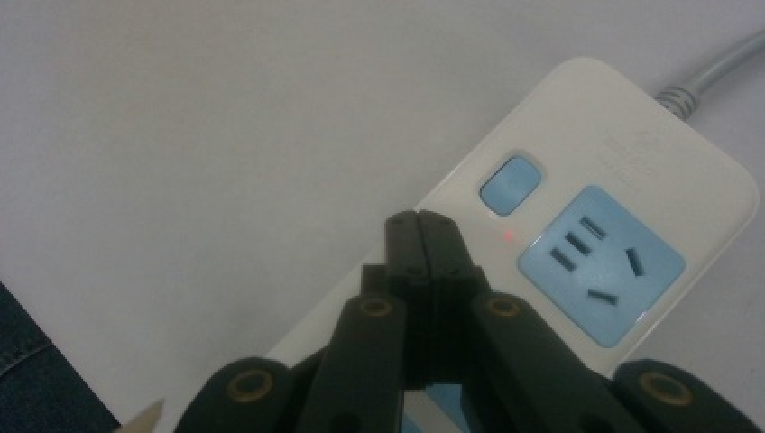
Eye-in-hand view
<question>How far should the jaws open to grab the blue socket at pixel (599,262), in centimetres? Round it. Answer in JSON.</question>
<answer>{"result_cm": 3}</answer>
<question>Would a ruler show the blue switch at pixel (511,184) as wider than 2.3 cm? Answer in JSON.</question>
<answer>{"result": false}</answer>
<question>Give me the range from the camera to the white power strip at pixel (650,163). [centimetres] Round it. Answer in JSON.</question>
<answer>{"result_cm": 11}</answer>
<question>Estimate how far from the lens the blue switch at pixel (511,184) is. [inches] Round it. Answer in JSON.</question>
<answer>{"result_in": 5}</answer>
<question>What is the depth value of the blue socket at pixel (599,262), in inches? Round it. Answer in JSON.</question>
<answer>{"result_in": 4}</answer>
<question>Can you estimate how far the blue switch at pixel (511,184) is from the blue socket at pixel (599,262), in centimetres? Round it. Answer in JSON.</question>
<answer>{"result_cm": 3}</answer>
